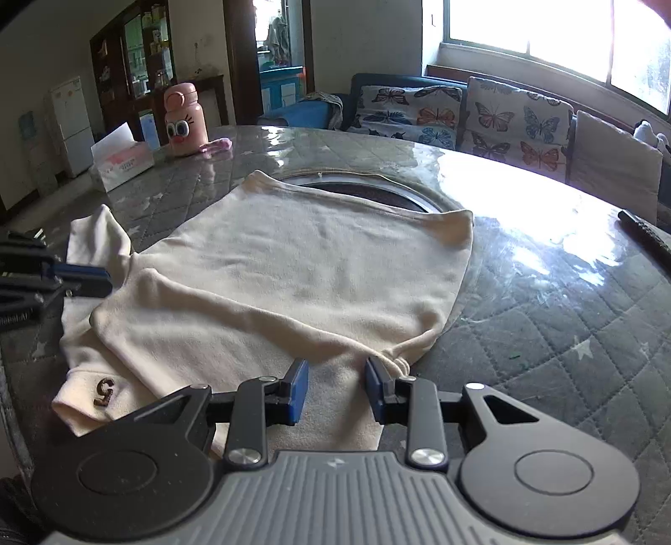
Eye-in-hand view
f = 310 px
<question>Camera distance of point (x=110, y=75)?</question>
<answer>roughly 2.92 meters</answer>
<question>Camera distance of point (x=173, y=314)?</question>
<answer>roughly 0.21 meters</answer>
<question>Camera distance of point (x=415, y=35)?</question>
<answer>roughly 1.42 meters</answer>
<question>Camera distance of point (x=270, y=66)?</question>
<answer>roughly 3.16 meters</answer>
